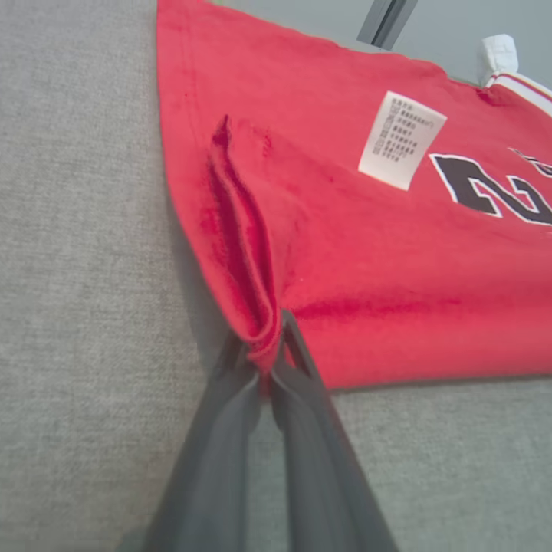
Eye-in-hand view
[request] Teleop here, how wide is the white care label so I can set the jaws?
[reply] 2.4 cm
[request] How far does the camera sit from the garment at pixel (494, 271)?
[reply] 14.7 cm
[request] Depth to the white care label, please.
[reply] 14.0 cm
